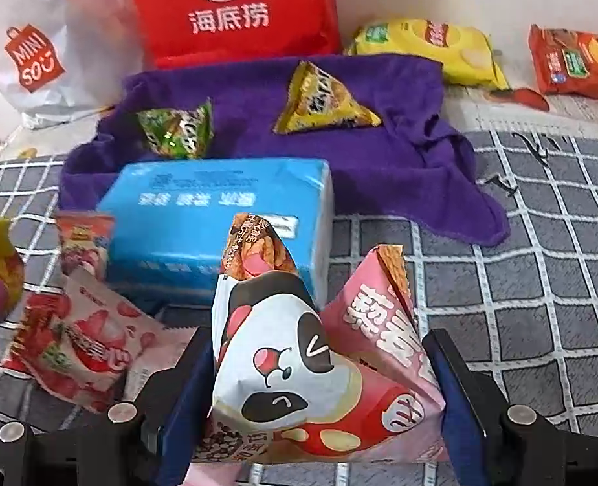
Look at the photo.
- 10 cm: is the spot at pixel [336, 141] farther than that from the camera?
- yes
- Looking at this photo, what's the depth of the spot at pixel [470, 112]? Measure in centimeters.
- approx. 36.6 cm
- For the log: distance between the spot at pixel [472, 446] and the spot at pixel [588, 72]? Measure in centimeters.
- approx. 50.3 cm
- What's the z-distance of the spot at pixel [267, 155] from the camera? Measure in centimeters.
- approx. 34.7 cm
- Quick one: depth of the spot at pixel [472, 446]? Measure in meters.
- approx. 0.069 m
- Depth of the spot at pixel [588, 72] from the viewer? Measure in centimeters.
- approx. 36.3 cm
